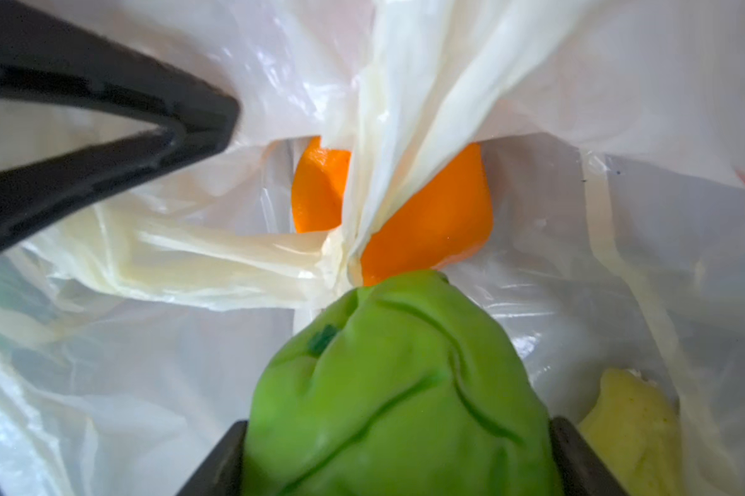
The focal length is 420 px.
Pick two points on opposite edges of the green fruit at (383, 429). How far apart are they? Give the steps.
Actual size ≈ 5.5 cm
Opposite edges: (248, 429), (549, 429)
Apparent size = 549 - 248 = 301 px
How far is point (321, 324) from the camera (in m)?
0.09
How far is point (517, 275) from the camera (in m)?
0.18
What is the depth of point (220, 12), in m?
0.08
